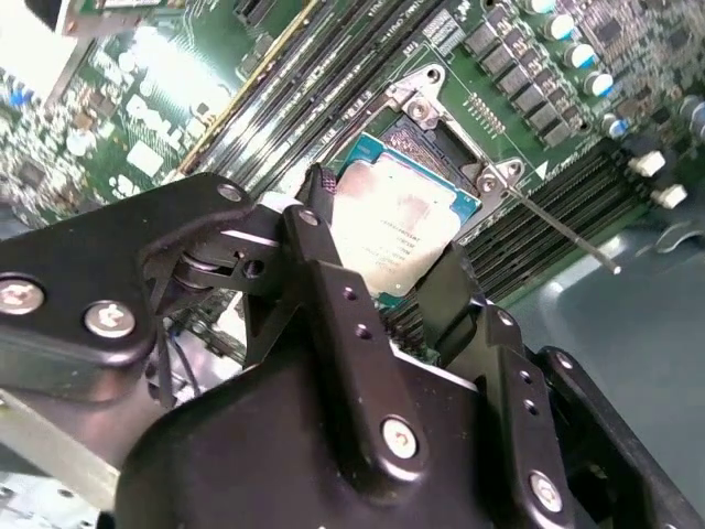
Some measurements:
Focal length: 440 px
1. Depth-wise, how much farther is point <518, 46> than point <300, 258>?
~7.3 cm
2. Depth-wise, how much farther is point <323, 52> than the cpu near <402, 231>?
~2.3 cm
3. Depth-wise, how much farther is point <252, 164> than point <165, 211>?
~10.7 cm
